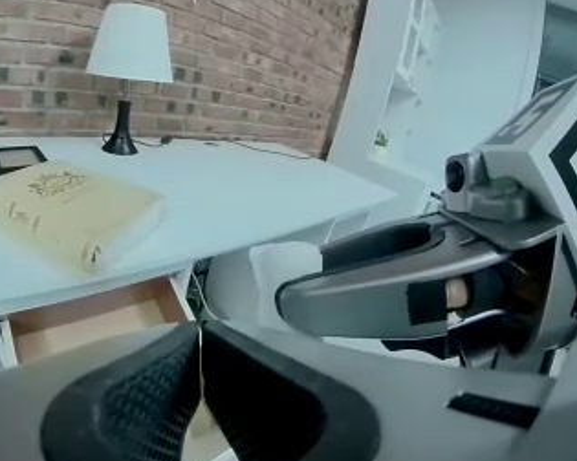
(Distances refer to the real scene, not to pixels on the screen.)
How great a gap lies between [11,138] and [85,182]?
1.503ft

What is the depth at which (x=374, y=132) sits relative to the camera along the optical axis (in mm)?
1562

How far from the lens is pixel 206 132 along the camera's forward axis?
0.988 metres

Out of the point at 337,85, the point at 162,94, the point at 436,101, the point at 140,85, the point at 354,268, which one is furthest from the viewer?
the point at 436,101

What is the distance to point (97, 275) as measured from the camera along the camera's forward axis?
0.822ft

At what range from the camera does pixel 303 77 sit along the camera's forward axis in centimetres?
130.2

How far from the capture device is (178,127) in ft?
2.883

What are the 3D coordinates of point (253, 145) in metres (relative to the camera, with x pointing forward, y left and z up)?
(1.140, 0.136, 0.361)

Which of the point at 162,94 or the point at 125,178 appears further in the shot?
the point at 162,94

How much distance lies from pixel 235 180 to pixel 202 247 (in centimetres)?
32.9

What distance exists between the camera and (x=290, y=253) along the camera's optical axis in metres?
0.154

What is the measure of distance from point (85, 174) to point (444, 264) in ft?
1.407

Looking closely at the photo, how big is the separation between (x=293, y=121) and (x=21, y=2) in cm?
127.5

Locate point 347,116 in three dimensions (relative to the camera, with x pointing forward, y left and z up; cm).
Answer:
(162.0, -37.4, 66.5)

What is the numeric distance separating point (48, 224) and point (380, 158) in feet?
5.702

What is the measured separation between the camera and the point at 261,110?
1.176 meters

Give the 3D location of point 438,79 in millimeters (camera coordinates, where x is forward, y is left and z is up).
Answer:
(2103, -1308, 1164)

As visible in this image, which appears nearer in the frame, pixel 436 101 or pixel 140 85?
pixel 140 85

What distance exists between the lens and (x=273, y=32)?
100.7cm

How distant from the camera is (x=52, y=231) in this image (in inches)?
8.62

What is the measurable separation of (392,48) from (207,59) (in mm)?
1101

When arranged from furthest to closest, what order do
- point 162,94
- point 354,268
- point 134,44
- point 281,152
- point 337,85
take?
point 337,85
point 281,152
point 162,94
point 134,44
point 354,268
